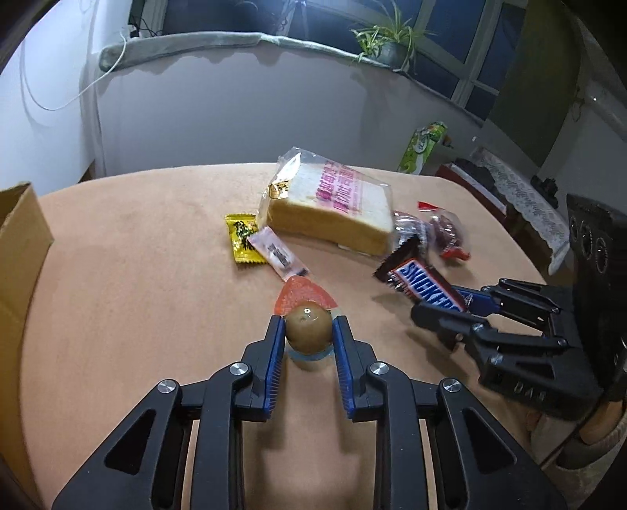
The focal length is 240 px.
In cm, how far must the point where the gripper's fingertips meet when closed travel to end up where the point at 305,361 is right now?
2.5

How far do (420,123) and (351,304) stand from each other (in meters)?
0.94

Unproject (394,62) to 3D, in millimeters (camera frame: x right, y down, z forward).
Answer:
(279, -650, 552)

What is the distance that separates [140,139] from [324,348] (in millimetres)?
699

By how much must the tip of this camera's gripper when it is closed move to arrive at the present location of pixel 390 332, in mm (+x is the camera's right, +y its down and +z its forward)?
(59, 16, 32)

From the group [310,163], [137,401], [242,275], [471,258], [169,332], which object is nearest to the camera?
[137,401]

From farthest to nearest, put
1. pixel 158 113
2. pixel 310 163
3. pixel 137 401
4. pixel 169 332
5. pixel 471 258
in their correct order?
pixel 158 113 → pixel 471 258 → pixel 310 163 → pixel 169 332 → pixel 137 401

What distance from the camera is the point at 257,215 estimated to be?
0.21 m

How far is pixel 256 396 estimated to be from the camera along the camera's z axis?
0.07m

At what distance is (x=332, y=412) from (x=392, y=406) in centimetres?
7.0

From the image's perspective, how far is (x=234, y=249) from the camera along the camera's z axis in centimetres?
17.1

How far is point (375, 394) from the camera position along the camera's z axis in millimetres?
71

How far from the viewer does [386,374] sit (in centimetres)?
7.6

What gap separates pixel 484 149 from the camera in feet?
3.05

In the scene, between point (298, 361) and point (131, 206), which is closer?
point (298, 361)

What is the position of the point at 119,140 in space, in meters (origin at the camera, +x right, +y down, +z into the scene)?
(-0.519, -0.332, 0.446)

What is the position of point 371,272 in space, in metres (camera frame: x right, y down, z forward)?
(0.053, 0.009, 0.199)

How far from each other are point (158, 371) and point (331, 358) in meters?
0.10

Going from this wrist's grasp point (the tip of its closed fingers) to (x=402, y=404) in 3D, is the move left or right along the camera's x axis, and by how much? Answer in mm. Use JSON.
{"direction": "right", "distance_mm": 29}

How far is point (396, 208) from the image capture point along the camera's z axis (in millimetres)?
285

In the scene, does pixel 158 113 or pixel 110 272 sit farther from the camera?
pixel 158 113

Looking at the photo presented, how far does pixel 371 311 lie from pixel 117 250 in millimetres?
205

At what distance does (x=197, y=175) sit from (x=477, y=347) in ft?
0.94

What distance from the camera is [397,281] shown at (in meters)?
0.16

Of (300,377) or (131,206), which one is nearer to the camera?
(300,377)

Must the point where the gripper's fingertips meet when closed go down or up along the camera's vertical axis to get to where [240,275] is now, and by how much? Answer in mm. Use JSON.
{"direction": "up", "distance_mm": 25}

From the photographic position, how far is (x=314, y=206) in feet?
0.59
